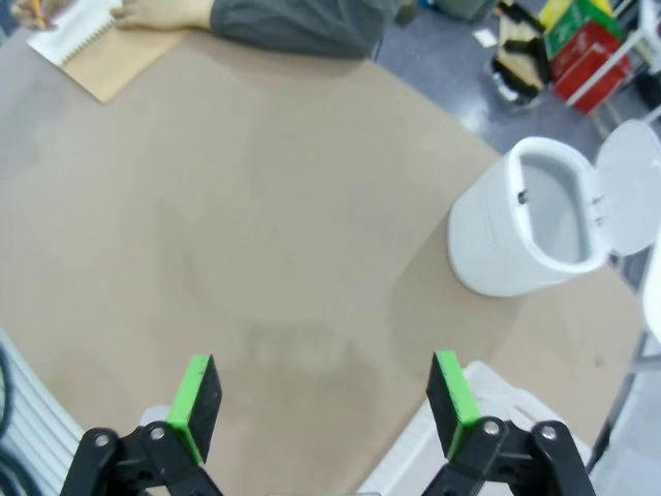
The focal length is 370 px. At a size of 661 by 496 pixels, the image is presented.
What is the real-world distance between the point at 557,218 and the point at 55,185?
0.618 metres

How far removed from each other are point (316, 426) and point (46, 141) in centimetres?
49.9

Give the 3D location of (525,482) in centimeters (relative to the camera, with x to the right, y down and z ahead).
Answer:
(5.5, 6.4, 8.3)

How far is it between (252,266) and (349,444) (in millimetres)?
214

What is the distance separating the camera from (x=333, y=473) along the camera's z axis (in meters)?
0.348

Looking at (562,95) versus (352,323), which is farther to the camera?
(562,95)

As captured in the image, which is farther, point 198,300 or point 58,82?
point 58,82

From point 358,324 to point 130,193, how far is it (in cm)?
29.9

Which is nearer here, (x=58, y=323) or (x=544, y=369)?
(x=58, y=323)

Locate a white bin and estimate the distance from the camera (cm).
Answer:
(516, 233), 29.5 cm

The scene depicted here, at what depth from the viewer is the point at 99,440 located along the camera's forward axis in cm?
7.8

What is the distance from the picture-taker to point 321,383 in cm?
37.0

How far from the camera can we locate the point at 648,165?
226 millimetres

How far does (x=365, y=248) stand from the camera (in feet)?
1.343

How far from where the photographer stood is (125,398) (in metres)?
0.338

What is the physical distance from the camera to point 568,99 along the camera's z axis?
170.9 cm

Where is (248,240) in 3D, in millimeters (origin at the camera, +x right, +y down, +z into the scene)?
(-87, -17, 395)

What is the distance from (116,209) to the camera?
0.384 m
